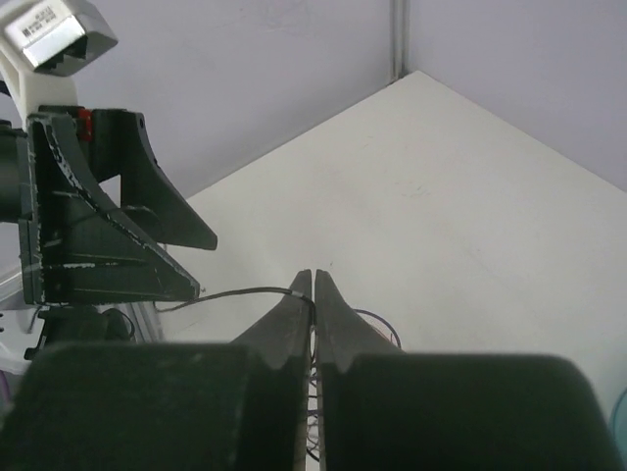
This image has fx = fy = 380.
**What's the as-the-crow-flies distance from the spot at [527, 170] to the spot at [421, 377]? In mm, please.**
703

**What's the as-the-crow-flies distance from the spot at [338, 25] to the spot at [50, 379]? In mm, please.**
820

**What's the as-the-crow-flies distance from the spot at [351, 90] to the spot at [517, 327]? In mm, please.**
602

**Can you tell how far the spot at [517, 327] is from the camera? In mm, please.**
493

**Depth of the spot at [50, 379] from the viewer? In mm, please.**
32

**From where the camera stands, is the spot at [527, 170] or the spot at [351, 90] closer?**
spot at [527, 170]

